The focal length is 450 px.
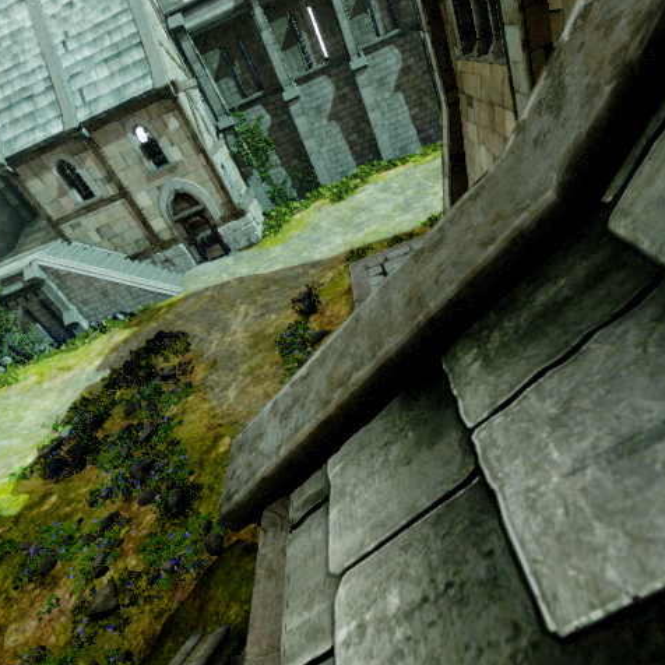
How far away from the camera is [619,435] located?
1.06 m

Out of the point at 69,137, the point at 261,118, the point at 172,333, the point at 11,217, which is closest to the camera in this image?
the point at 172,333

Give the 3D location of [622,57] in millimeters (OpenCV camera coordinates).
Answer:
(883, -832, 1316)

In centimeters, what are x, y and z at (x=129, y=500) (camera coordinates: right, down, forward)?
(-480, 403, 1095)

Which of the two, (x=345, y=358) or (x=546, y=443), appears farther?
(x=345, y=358)

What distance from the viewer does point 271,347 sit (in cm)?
1413

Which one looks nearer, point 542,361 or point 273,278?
point 542,361

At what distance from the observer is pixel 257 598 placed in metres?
1.94

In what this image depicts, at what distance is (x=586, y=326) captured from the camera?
1331 mm

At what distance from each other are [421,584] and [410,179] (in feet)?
70.6

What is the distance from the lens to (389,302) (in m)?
2.06

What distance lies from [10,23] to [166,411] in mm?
19628

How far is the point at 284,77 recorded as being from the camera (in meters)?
23.1

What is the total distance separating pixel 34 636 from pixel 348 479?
10371 millimetres

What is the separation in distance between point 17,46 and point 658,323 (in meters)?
27.3

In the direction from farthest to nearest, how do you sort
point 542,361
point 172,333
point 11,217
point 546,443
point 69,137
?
point 11,217, point 69,137, point 172,333, point 542,361, point 546,443

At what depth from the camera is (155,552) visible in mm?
9209

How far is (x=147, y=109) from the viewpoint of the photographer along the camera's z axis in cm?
1996

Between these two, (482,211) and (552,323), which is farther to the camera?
(482,211)

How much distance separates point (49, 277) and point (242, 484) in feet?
74.1

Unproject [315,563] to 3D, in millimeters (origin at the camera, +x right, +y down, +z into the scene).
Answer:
(-67, 963, 1844)

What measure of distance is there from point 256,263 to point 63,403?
30.9 feet

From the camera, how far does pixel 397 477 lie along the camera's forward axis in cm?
169
